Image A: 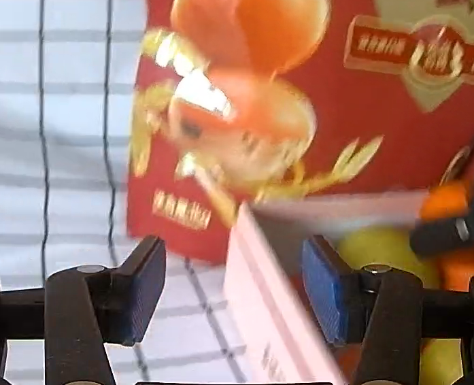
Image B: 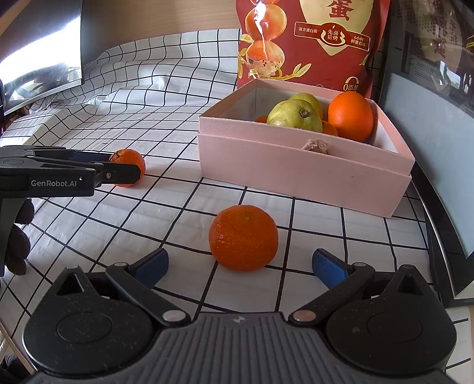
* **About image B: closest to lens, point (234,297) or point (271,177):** point (234,297)
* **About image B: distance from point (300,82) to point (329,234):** 25 centimetres
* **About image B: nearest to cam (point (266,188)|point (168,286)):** point (168,286)
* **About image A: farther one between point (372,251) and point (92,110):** point (92,110)
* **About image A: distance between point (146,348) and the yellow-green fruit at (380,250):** 14 centimetres
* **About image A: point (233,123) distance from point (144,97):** 6 centimetres
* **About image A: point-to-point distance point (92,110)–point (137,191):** 7 centimetres
